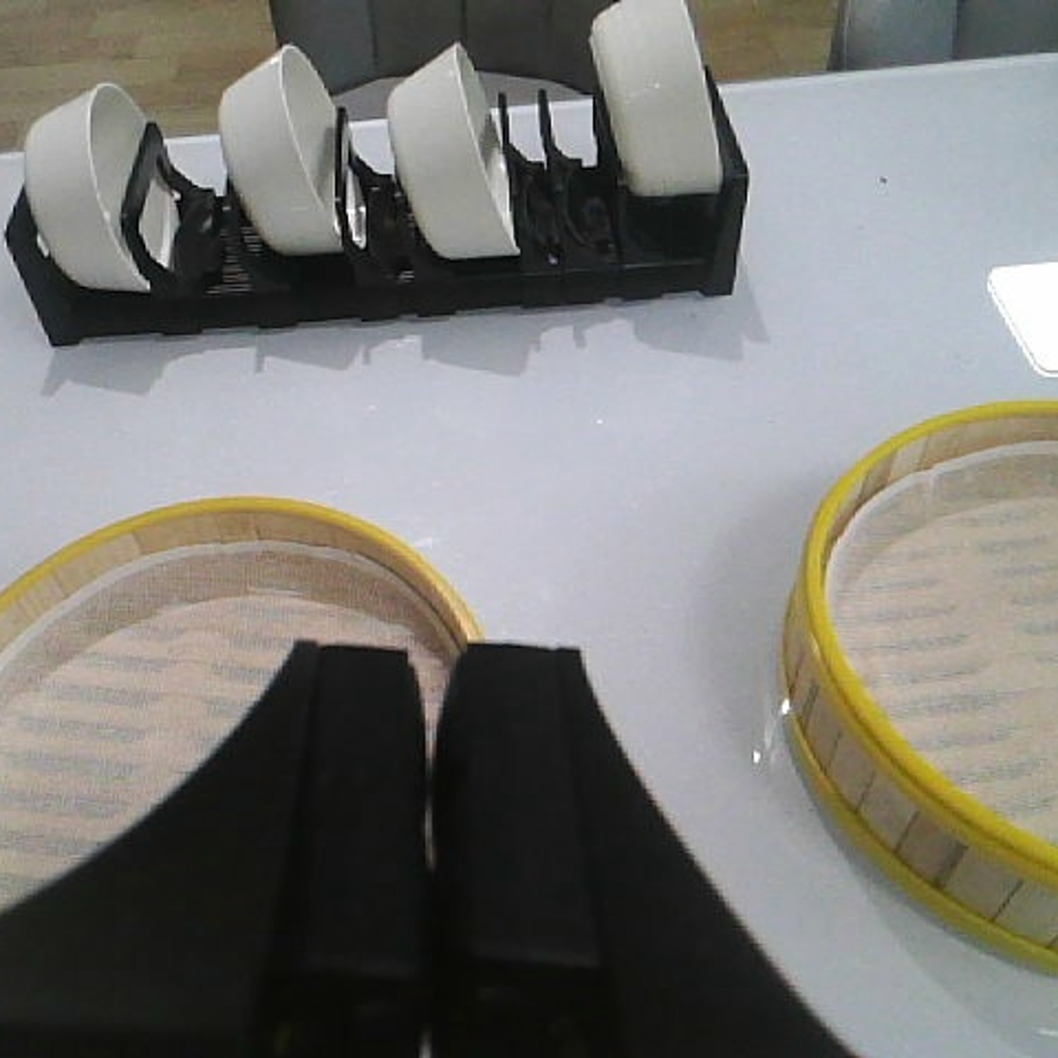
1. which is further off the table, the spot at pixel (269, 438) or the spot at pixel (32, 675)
the spot at pixel (32, 675)
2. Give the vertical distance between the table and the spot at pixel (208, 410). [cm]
around 0.0 cm
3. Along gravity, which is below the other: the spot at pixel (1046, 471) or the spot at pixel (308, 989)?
the spot at pixel (1046, 471)
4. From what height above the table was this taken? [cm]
around 40.9 cm
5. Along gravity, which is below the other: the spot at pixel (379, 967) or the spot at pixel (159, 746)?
the spot at pixel (159, 746)
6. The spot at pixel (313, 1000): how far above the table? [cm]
around 33.3 cm
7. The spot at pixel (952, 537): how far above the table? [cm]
around 3.3 cm
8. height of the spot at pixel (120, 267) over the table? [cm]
around 5.0 cm
